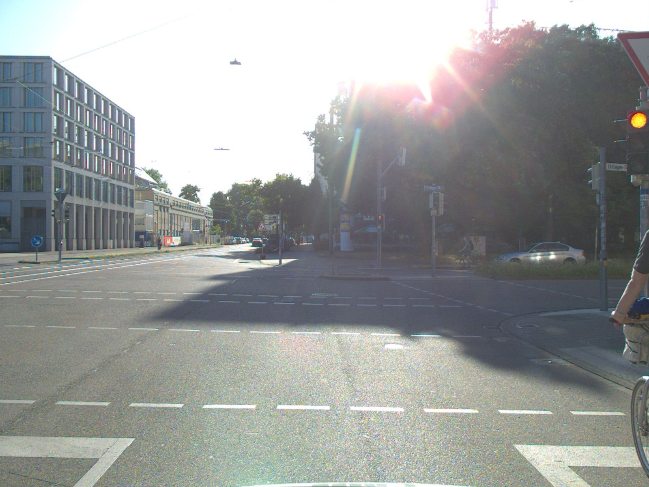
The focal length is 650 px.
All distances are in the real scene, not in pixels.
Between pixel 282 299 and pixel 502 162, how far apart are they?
1139 inches

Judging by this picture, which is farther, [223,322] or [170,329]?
[223,322]

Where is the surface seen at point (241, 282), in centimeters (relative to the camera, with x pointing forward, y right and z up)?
(2263, -285, -129)

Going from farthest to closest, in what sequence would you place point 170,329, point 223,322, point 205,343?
1. point 223,322
2. point 170,329
3. point 205,343

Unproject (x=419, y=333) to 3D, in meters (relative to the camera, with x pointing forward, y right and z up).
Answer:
(11.61, 1.69, -1.52)

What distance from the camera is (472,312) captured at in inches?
585

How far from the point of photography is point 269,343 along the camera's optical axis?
9976 mm

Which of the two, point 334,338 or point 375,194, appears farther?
point 375,194

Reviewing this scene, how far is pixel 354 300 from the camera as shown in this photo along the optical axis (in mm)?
17476

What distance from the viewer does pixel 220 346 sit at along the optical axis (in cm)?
968

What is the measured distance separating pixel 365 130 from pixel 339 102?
5.27m

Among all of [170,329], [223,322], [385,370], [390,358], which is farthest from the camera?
[223,322]

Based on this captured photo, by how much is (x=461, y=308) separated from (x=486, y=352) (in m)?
6.18

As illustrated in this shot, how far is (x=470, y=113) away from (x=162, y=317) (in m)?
35.8

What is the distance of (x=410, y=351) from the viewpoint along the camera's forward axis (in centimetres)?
974

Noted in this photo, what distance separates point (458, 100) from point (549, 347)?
113ft

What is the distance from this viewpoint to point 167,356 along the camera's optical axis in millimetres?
8789

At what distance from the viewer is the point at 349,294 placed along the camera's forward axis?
18899 mm

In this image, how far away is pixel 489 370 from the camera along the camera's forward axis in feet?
27.4

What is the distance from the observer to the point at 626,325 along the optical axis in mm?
4289

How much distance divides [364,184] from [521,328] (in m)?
37.7

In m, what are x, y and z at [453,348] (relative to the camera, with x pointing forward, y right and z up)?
(9.96, 1.96, -1.52)

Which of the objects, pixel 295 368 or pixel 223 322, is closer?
pixel 295 368
